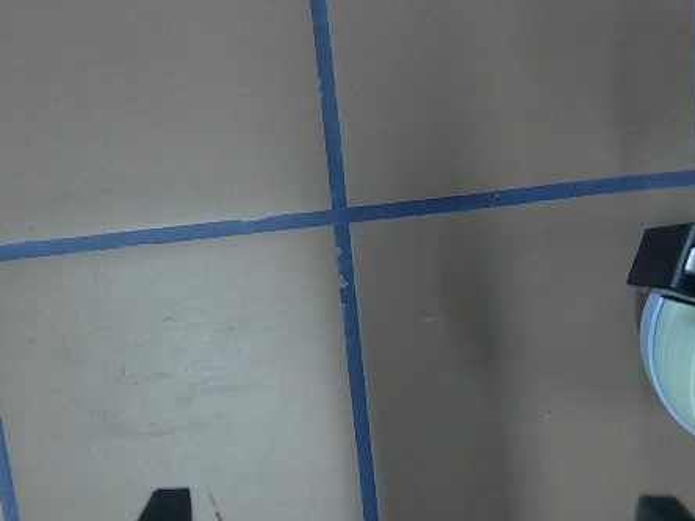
| measured depth of point (600, 105) (centimeters) | 46 |
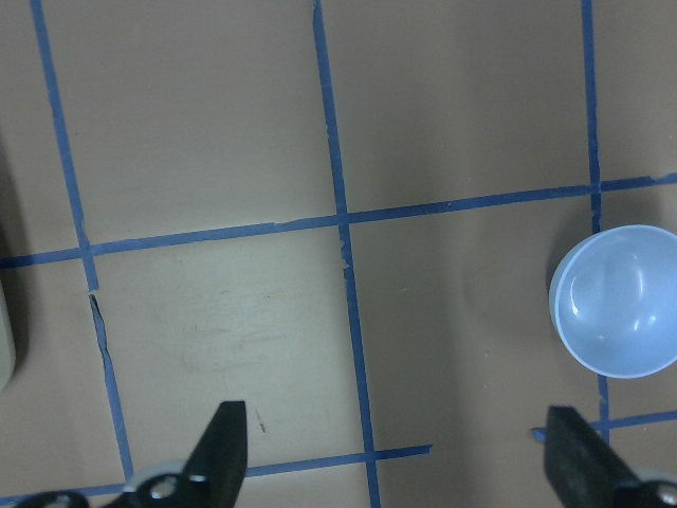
| measured depth of point (89, 57) (centimeters) | 43 |
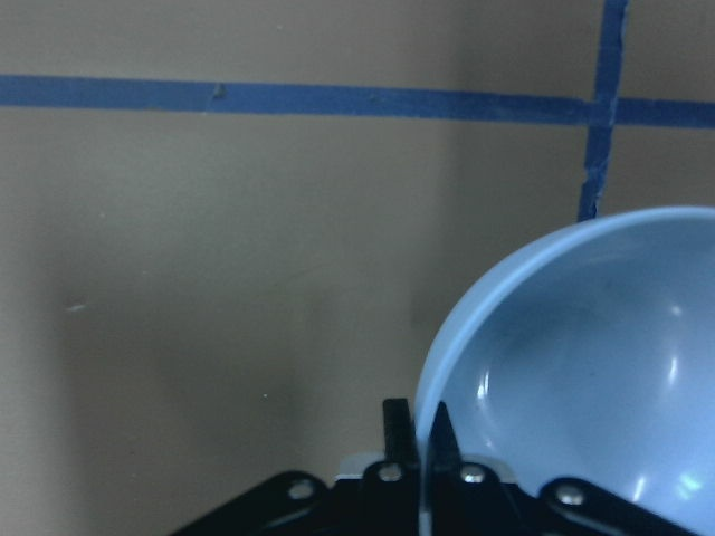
| measured depth of point (11, 287) (centimeters) | 18 |
